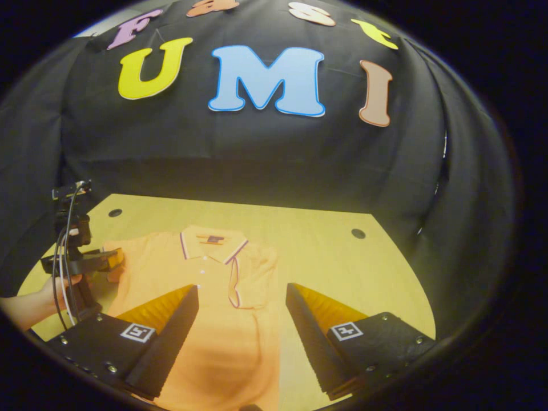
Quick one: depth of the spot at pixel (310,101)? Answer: Approx. 47.7 cm
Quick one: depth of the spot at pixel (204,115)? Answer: Approx. 47.4 cm
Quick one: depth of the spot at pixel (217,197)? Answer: Approx. 62.0 cm
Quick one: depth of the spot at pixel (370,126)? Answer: Approx. 52.1 cm
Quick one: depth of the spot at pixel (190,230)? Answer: Approx. 44.0 cm
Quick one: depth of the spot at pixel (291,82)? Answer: Approx. 43.9 cm
